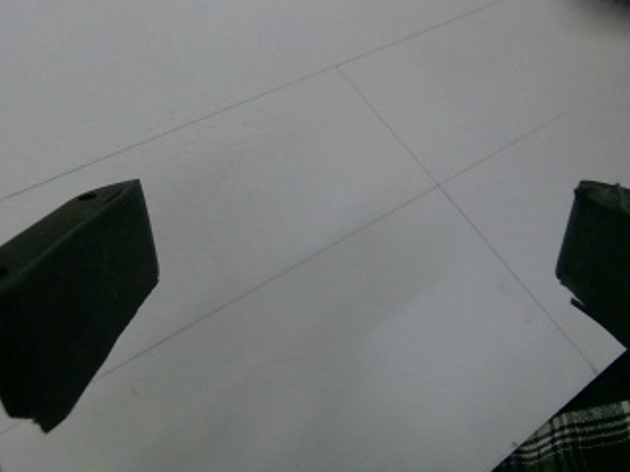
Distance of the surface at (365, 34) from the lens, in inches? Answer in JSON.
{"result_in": 10}
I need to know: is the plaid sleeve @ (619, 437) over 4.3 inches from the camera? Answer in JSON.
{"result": true}
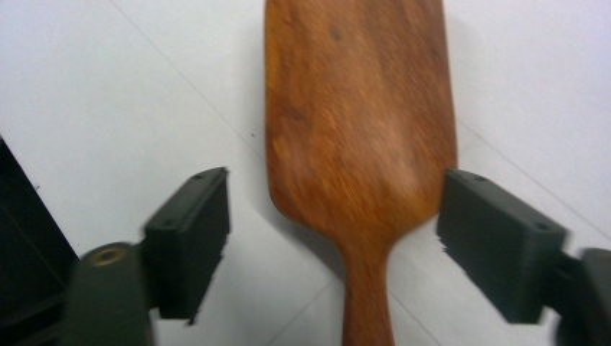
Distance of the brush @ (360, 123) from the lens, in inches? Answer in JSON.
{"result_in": 5}
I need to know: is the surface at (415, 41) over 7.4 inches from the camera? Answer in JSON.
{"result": false}
